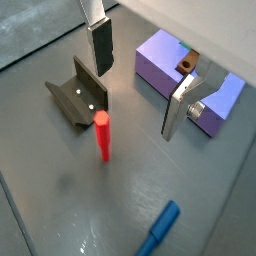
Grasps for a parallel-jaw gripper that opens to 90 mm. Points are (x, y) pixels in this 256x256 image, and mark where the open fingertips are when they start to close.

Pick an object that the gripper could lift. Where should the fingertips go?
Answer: [[89, 135], [116, 130]]

